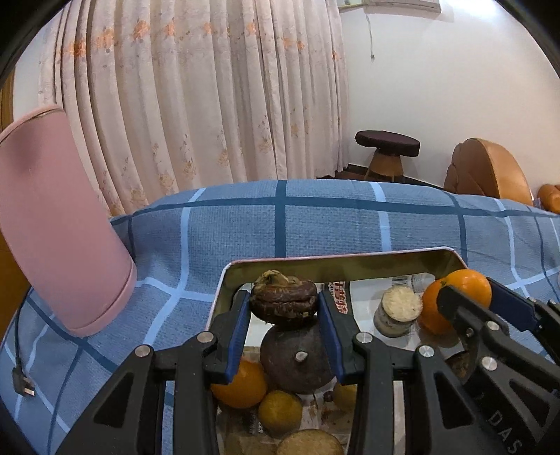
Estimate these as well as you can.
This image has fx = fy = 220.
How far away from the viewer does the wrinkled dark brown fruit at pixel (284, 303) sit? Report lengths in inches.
4.2
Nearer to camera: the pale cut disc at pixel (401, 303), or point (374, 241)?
pale cut disc at pixel (401, 303)
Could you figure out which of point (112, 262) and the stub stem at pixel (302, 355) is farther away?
point (112, 262)
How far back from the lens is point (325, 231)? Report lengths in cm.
20.3
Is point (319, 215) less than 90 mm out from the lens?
Nope
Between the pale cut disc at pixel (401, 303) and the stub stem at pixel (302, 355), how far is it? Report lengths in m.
0.084
